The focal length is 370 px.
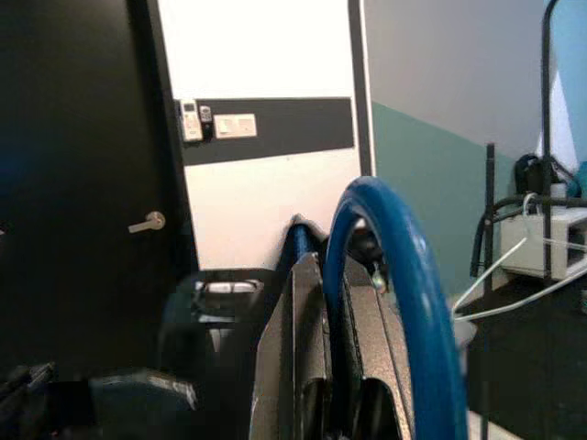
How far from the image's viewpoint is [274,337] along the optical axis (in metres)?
0.074

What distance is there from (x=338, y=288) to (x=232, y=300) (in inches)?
35.49

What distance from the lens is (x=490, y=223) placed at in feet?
2.696

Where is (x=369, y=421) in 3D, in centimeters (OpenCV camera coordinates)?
(1.3, 3.7, 6.4)

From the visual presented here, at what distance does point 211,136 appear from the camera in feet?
4.059

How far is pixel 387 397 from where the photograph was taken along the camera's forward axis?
0.204 ft

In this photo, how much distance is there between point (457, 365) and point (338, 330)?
25 mm

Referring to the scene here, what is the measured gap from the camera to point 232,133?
1.273 m

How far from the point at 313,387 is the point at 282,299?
24 millimetres

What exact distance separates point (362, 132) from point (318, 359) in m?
1.512

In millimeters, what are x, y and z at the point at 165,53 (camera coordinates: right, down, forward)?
(-390, -485, 1145)

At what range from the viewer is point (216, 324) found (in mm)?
947

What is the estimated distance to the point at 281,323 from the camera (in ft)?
0.252

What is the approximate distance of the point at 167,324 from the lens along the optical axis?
0.988m

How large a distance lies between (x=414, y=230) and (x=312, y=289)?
0.032 meters

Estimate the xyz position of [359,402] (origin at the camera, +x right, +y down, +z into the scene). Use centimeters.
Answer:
(1.2, 3.4, 6.4)

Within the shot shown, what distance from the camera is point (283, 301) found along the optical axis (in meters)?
0.083

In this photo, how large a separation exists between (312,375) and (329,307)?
17 mm
